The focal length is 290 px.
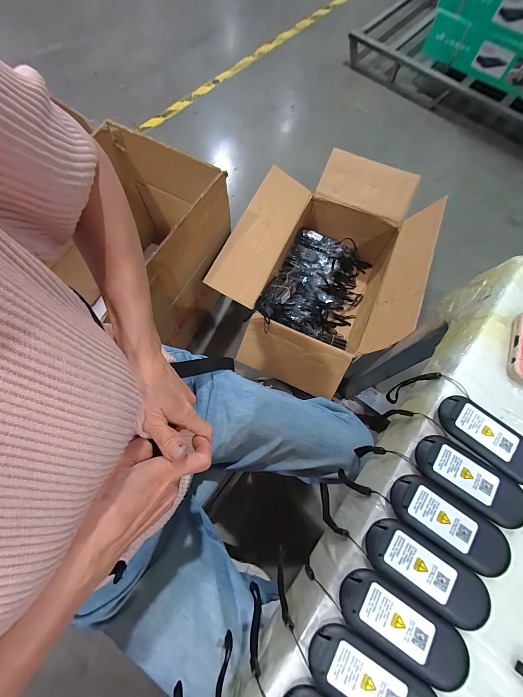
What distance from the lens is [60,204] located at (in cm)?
20.8

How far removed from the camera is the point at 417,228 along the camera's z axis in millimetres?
734

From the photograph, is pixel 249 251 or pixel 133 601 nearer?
pixel 133 601

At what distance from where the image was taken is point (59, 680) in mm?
695

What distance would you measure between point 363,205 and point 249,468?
830 millimetres

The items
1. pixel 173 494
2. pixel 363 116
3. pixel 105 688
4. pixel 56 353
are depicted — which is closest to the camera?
pixel 56 353

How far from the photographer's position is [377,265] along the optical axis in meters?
1.02

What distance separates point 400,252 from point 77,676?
1.32 meters

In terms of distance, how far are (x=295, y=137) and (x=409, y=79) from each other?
572 mm

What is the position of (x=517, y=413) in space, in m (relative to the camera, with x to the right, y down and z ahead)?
(0.237, 0.060, 0.266)

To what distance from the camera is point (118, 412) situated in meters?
0.21

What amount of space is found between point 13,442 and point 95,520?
0.355 ft

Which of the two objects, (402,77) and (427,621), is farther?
(402,77)

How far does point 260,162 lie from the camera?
4.296ft

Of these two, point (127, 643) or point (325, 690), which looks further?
point (127, 643)

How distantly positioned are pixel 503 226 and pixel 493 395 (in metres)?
1.17

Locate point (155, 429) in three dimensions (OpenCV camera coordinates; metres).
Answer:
(-0.100, 0.076, 0.269)

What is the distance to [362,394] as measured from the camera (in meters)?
0.85

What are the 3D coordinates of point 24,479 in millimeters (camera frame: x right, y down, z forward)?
(-133, 73, 161)

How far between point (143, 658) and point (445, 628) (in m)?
0.35

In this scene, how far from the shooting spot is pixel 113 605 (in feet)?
1.17

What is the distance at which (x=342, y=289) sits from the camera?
3.343 ft

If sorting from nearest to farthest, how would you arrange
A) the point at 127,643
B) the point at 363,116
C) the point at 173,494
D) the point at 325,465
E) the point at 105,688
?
the point at 173,494 → the point at 127,643 → the point at 325,465 → the point at 105,688 → the point at 363,116
